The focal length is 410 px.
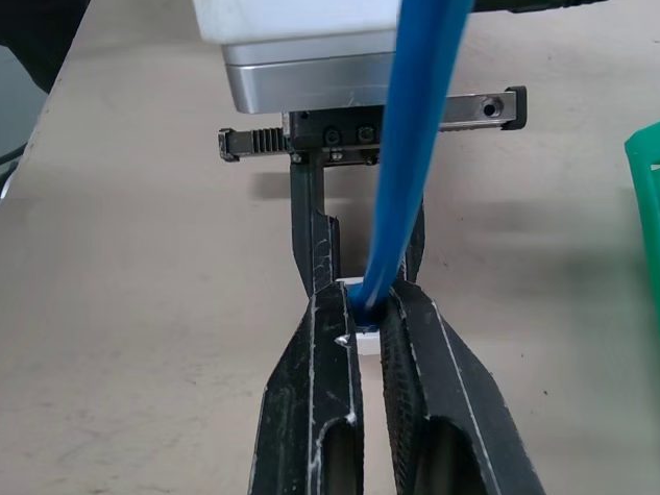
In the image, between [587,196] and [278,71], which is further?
[587,196]

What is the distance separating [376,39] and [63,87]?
0.210m

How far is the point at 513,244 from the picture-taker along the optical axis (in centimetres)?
16.6

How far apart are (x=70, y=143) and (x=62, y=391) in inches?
4.71

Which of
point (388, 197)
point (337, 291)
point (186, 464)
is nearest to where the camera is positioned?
point (388, 197)

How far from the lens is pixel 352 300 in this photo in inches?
3.45

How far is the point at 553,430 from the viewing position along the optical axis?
0.142 metres

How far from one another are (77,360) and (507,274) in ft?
0.571

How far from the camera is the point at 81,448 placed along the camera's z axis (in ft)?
0.492

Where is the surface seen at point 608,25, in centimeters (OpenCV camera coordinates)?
(13.7, -10.9, 20.2)

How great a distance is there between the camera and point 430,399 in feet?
0.199

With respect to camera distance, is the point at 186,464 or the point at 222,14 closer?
the point at 222,14

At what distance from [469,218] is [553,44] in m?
0.105

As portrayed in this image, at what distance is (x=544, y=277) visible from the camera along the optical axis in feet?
0.529

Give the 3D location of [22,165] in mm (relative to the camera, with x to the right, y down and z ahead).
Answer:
(-152, -41, 199)

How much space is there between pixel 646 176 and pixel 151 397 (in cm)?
20.6

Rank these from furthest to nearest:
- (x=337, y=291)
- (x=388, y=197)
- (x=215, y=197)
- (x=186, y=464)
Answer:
(x=215, y=197) → (x=186, y=464) → (x=337, y=291) → (x=388, y=197)

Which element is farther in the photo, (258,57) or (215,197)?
(215,197)

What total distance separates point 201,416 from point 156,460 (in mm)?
21

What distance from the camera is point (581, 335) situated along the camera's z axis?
0.153 metres

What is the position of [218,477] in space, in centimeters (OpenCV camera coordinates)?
(-4.0, 8.2, 14.5)

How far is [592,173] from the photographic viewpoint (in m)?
0.175

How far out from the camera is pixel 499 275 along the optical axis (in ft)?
0.533
